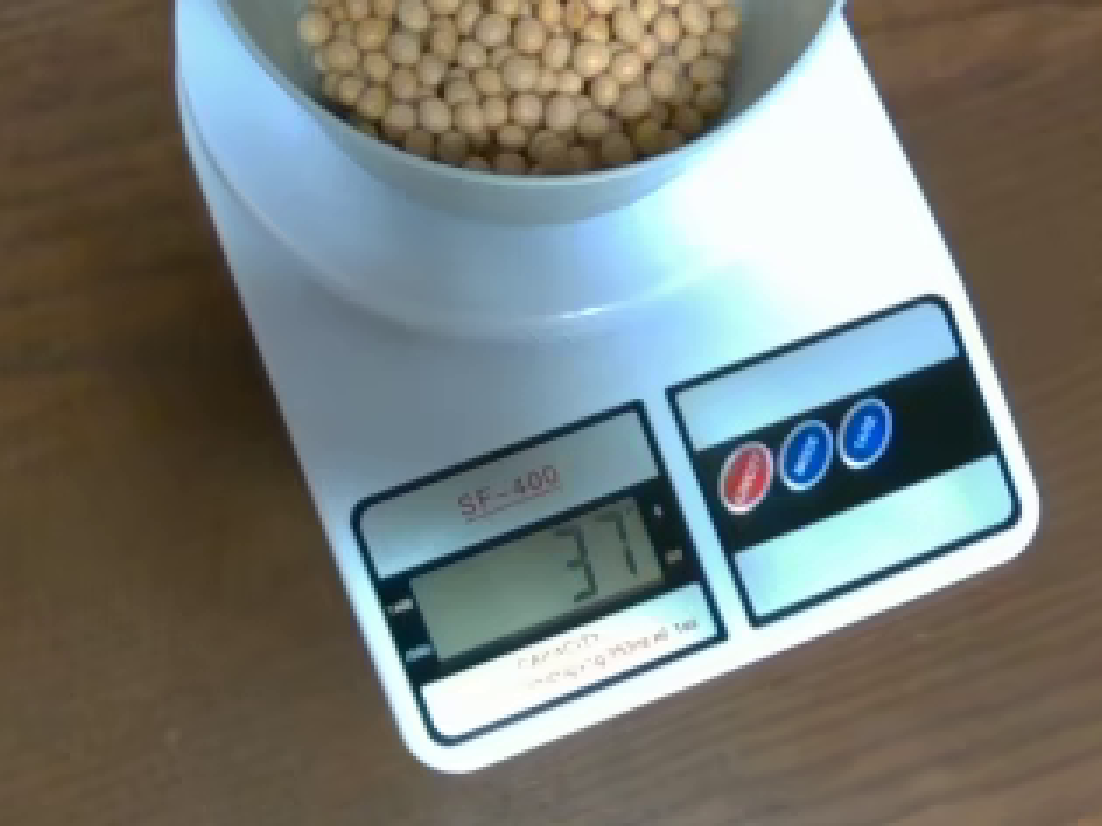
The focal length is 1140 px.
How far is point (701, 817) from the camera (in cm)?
26.1
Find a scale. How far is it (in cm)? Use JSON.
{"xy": [652, 432], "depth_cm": 25.3}
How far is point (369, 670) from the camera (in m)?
0.260
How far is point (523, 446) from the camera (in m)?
0.250
